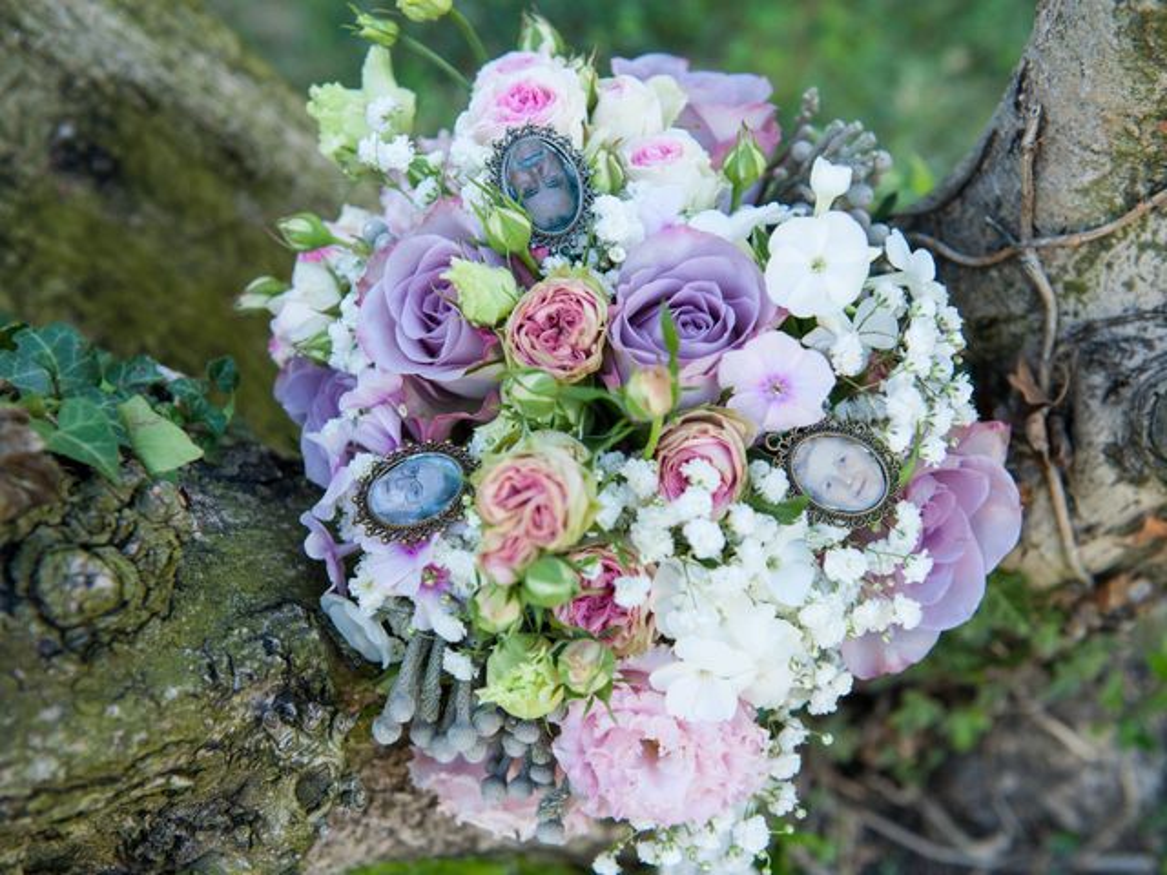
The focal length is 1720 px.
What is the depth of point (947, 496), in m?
0.478
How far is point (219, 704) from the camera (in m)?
0.446
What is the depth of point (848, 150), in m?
0.506
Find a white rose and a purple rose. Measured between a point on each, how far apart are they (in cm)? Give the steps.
White rose: at (524, 99), depth ~ 48.3 cm
Purple rose: at (952, 547), depth ~ 47.6 cm
Offset in the image plane ~ 17.3 cm
Depth offset = 48.3 - 47.6 = 0.7 cm
Total distance = sqrt(offset in the image plane**2 + depth offset**2) = sqrt(17.3**2 + 0.7**2) = 17.3 cm
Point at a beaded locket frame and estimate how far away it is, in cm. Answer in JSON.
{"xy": [839, 431], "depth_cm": 45.6}
